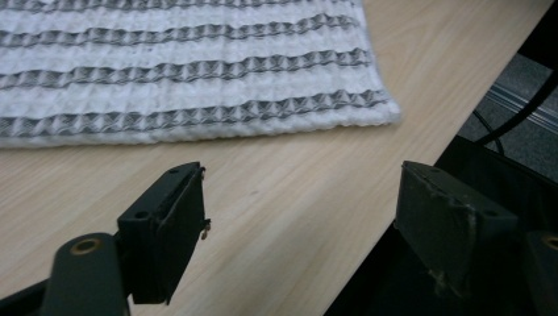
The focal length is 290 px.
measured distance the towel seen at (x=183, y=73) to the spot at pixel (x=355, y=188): 11.8 cm
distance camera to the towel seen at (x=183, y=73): 16.8 cm
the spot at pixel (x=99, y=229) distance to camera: 12.3 cm
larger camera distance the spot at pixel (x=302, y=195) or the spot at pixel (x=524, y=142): the spot at pixel (x=524, y=142)
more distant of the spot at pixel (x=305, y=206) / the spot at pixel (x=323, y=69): the spot at pixel (x=323, y=69)
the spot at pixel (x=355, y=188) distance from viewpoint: 14.0 cm
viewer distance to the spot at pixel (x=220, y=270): 11.8 cm
